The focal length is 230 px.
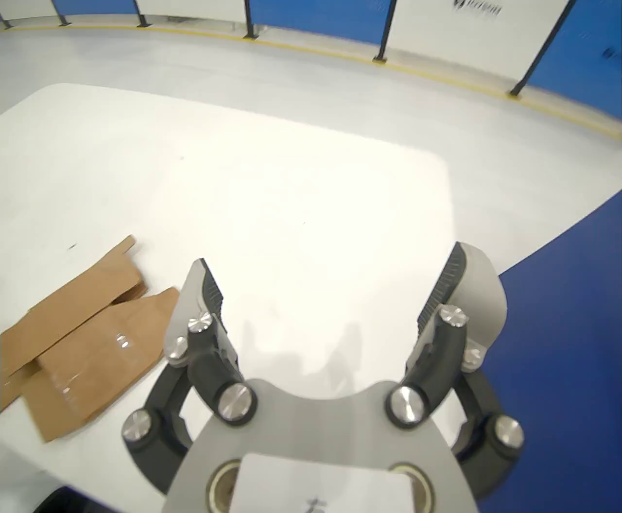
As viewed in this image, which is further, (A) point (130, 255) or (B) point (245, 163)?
(B) point (245, 163)

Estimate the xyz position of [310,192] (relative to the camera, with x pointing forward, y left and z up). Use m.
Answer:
(0.394, 0.017, 0.086)

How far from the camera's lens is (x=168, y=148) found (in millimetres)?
399

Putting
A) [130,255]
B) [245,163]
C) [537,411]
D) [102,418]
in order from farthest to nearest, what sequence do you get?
[245,163] → [130,255] → [537,411] → [102,418]

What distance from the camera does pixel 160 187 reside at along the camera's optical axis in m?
0.347

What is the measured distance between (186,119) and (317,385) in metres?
0.532

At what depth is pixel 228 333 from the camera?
249mm

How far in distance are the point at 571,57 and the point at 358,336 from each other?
219.8cm

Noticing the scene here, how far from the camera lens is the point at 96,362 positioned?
0.681 ft

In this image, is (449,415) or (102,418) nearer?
(102,418)

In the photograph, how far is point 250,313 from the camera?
26.6 centimetres

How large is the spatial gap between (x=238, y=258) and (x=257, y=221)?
0.222 feet

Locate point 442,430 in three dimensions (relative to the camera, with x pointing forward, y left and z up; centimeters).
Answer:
(23.0, -12.4, -19.4)

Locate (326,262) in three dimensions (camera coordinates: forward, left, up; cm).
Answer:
(32.2, -0.9, -2.6)

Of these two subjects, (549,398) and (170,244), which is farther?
(170,244)

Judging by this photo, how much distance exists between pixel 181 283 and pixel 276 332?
129 mm

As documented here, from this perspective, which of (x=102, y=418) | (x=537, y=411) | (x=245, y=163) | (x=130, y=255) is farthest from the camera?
(x=245, y=163)

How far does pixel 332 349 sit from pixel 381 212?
0.237 metres

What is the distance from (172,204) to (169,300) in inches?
6.04

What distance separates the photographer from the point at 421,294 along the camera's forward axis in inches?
12.49

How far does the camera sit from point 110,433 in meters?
0.182

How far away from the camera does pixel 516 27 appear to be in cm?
125.8

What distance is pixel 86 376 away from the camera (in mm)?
199
